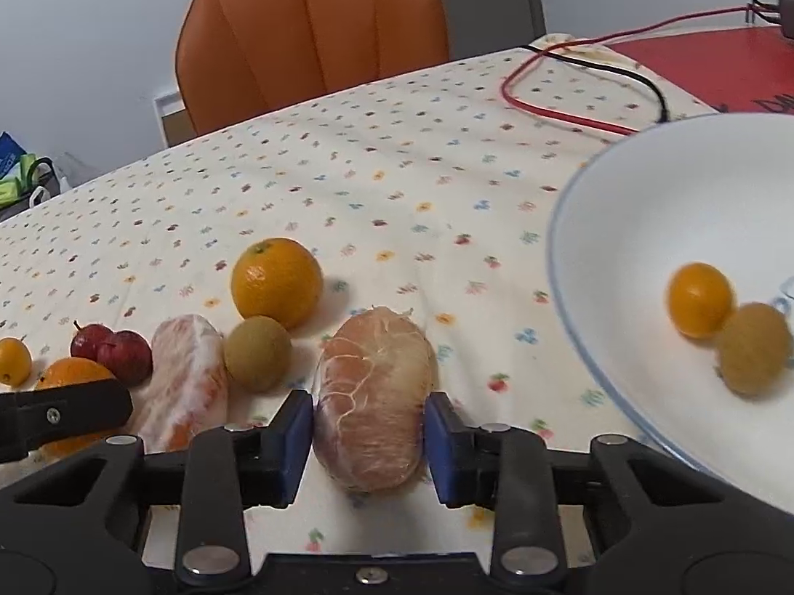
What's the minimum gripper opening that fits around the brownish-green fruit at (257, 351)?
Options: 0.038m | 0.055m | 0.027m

0.027m

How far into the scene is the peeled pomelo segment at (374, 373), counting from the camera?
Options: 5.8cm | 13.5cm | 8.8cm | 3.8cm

13.5cm

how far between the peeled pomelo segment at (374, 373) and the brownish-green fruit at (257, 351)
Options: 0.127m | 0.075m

0.075m

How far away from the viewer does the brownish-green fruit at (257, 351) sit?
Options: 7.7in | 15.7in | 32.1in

7.7in

